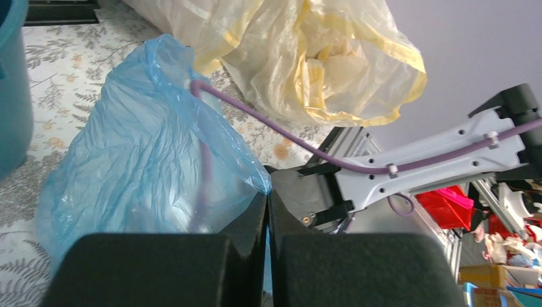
[request] So how far is the surface at (395,171) from the surface at (489,62) (centimetres)? Reply in plain English.
[reply] Measured point to point, the surface at (395,171) and the surface at (489,62) are 50.3 centimetres apart.
[request] Which object, the surface at (332,22) or the surface at (31,218), has more distance to the camera? Reply in plain English.
[reply] Depth comparison of the surface at (332,22) and the surface at (31,218): the farther is the surface at (332,22).
[request] Depth reading at the surface at (489,62) (centimetres)? Reply in plain English.
[reply] Measured from the camera, the surface at (489,62) is 58.7 centimetres away.
[request] Depth-wise, which is further back, the surface at (224,74) or the surface at (395,171)? Reply in plain English.
[reply] When the surface at (224,74) and the surface at (395,171) are compared by camera distance, the farther is the surface at (224,74).
[request] How far would I have to move to get from the surface at (224,74) to the surface at (162,15) in a straight line (centimetres)? Reply in plain English.
[reply] Measured in 3D, the distance from the surface at (224,74) to the surface at (162,15) is 18.6 centimetres.
[request] Of the two, the surface at (162,15) and the surface at (425,103), which is closest to the camera? Reply in plain English.
[reply] Between the surface at (162,15) and the surface at (425,103), the one closer to the camera is the surface at (162,15).
